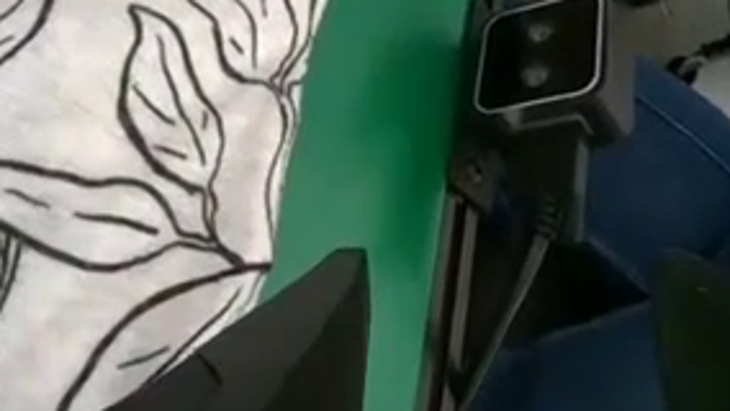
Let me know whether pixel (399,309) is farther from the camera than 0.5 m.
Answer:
No.
